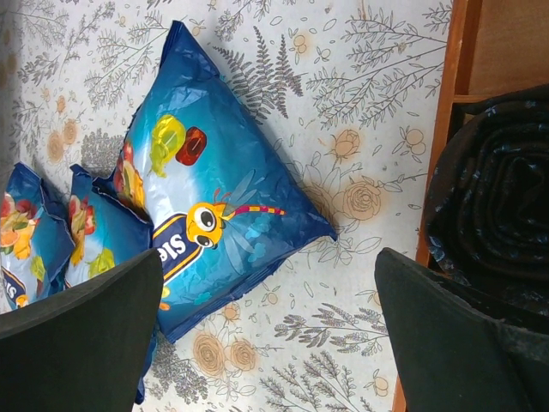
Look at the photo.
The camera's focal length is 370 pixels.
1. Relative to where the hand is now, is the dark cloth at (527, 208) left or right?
Right
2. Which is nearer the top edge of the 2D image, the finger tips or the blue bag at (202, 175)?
The blue bag at (202, 175)
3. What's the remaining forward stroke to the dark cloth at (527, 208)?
28 millimetres
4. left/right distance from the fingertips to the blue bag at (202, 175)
Left: 49 millimetres
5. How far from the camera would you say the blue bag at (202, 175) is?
269 millimetres
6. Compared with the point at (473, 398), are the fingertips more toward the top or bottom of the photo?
Top
